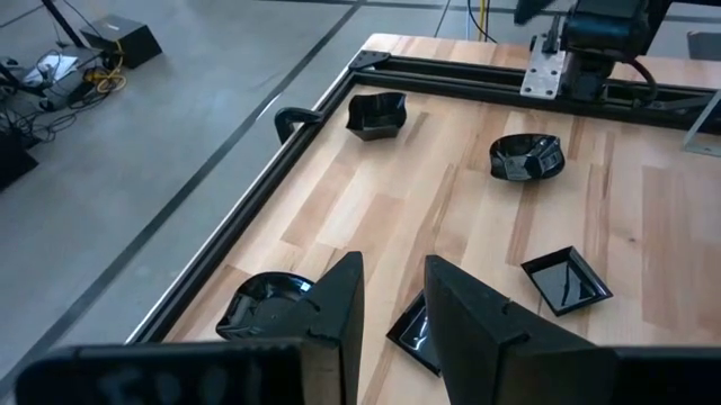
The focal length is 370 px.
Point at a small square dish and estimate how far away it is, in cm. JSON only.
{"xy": [571, 287], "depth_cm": 36.5}
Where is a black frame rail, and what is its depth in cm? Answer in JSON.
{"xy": [452, 79], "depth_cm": 61.3}
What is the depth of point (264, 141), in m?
1.96
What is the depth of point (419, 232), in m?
0.44
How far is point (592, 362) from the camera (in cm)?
4.0
